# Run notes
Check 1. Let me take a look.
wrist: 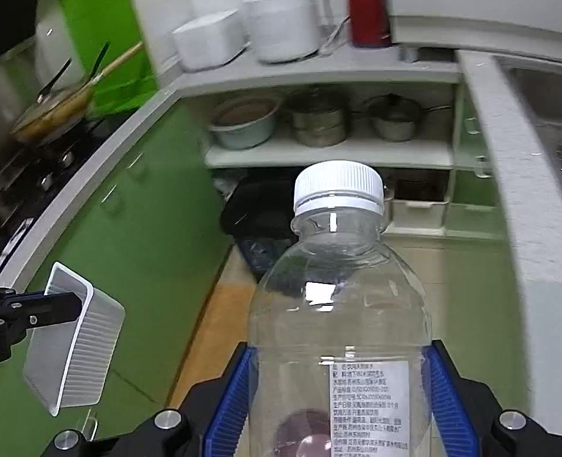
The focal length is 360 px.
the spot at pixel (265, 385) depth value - 100 millimeters
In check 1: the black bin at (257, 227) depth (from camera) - 1167 millimeters
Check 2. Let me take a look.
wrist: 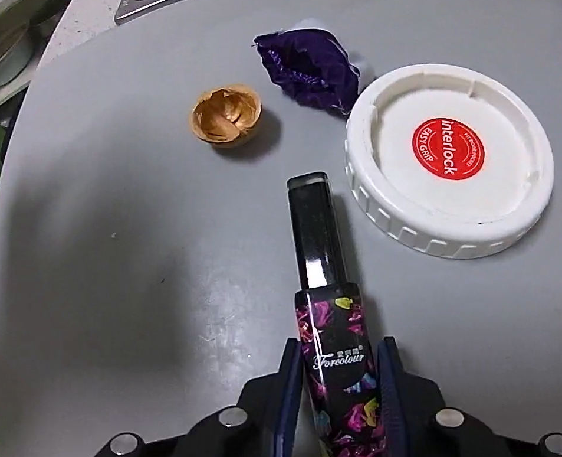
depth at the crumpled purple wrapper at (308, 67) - 157 millimeters
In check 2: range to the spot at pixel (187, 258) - 153 millimeters
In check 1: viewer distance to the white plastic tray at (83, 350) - 189 millimeters
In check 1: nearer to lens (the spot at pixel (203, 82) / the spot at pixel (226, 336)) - The spot at pixel (203, 82)
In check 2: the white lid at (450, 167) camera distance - 139 millimeters
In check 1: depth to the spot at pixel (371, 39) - 1035 millimeters
